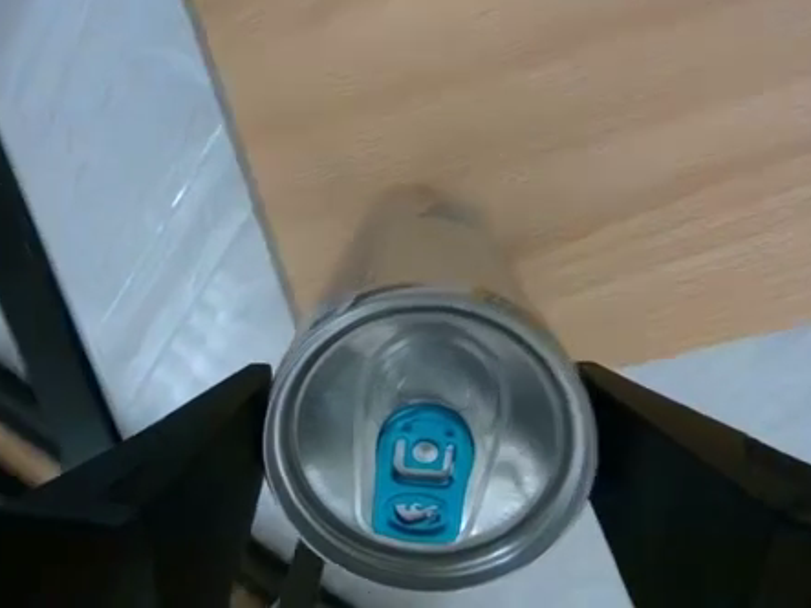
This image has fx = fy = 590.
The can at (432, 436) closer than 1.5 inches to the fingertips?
yes
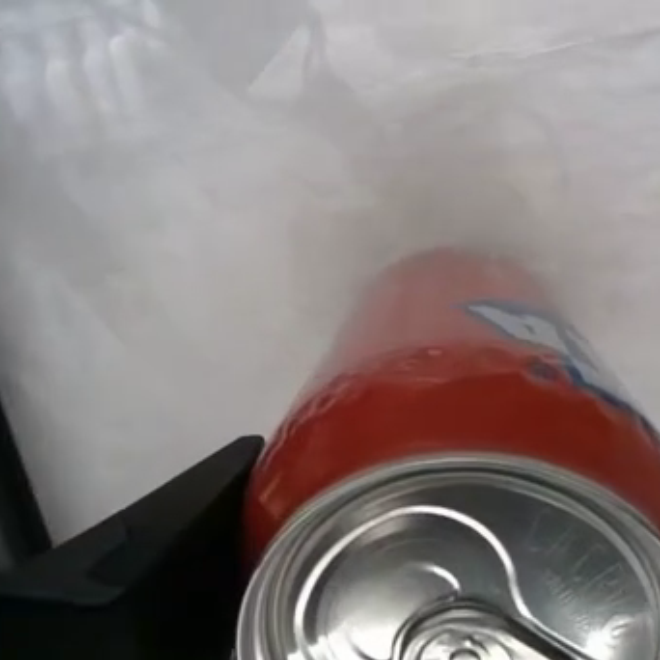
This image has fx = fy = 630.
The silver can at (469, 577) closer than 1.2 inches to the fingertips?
no
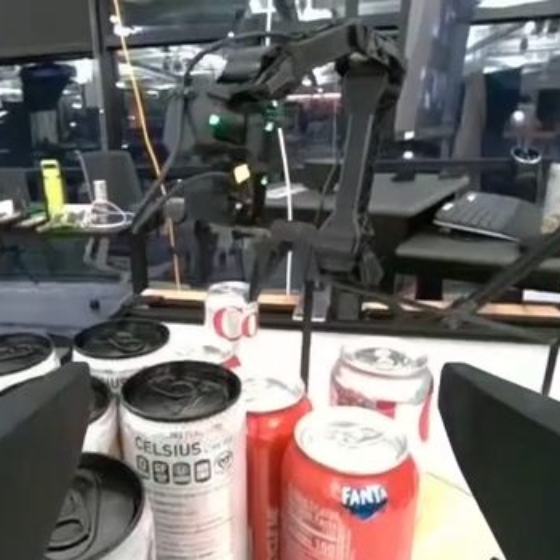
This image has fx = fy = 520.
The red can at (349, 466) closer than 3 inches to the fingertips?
no
